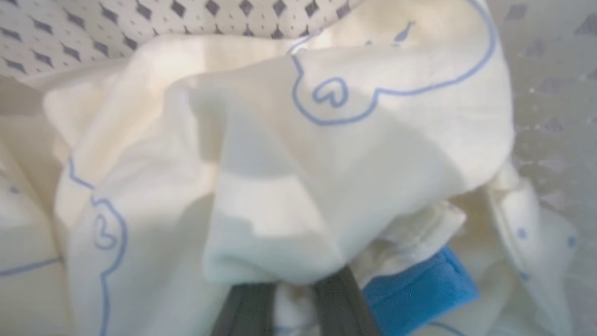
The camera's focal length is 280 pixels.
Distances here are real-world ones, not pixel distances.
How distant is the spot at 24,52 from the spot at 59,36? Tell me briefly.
~0.7 inches
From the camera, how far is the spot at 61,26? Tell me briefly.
About 4.0 inches from the camera.
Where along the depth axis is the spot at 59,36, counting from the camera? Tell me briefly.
4.1 inches from the camera.
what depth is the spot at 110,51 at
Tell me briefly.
4.7 inches, roughly.
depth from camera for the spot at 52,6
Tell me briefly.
Roughly 3.6 inches from the viewpoint.
